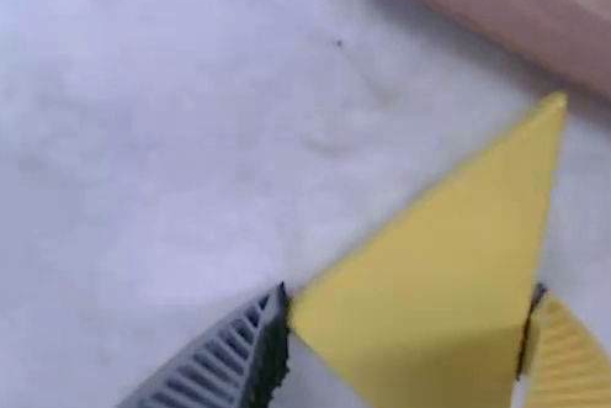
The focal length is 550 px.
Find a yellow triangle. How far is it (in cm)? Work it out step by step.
Pixel: (416, 317)
Endpoints: (338, 264), (529, 302)
Size in pixels = sqrt((529 - 338)^2 + (302 - 264)^2) = 195 px
Real size: about 3.7 cm
Distance = focal length * real size / size in pixels = 550 * 3.7 / 195 = 10.4 cm
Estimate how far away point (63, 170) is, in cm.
10.7
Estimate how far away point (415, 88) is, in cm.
9.9
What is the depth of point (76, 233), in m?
0.11
